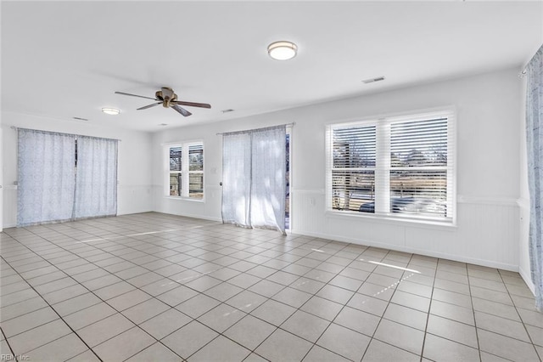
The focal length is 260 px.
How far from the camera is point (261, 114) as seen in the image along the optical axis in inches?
222

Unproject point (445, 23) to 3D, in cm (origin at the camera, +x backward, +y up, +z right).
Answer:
(-229, 140, 154)

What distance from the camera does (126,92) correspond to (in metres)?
4.11

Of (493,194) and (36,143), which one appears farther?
(36,143)

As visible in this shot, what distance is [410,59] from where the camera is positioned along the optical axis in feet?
9.82

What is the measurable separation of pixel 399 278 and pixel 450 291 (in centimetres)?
50

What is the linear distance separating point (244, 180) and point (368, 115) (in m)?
2.93

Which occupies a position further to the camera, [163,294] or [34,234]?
[34,234]

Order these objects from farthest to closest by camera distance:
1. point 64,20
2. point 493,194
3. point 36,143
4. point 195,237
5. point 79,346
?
point 36,143 > point 195,237 > point 493,194 > point 64,20 > point 79,346

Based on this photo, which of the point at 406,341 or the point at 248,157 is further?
the point at 248,157

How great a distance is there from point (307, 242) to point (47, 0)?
14.1ft

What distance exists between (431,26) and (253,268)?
10.5 feet

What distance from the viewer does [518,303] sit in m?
2.43

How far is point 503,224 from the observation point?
129 inches

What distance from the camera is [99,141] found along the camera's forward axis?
6902mm

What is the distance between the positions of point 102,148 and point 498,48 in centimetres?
819

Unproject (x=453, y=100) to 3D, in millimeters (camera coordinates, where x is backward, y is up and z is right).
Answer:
(-3578, 1115, 2532)

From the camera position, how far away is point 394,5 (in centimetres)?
205

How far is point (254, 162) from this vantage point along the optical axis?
5672 mm

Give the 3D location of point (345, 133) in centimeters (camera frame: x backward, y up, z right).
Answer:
(-462, 85, 133)

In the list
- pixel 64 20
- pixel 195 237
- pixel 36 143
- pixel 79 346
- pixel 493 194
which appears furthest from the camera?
pixel 36 143

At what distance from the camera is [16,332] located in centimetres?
196

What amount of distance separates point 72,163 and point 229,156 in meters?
3.98
